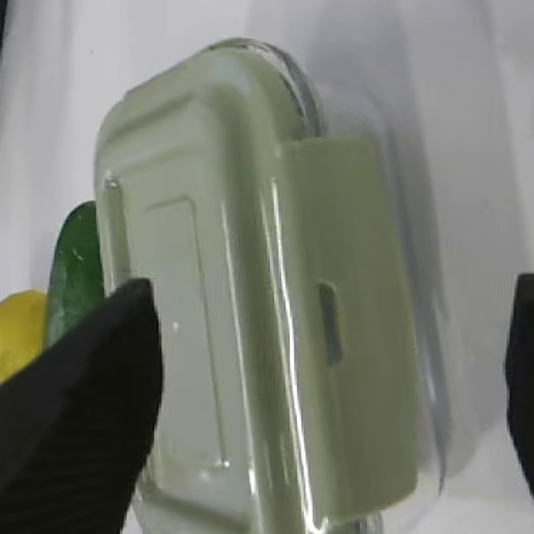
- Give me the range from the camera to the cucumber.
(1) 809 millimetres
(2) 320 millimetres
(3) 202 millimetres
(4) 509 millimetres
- (2)
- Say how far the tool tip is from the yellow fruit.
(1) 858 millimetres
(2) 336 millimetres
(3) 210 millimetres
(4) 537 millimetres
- (2)
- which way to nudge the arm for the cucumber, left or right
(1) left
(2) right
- (1)
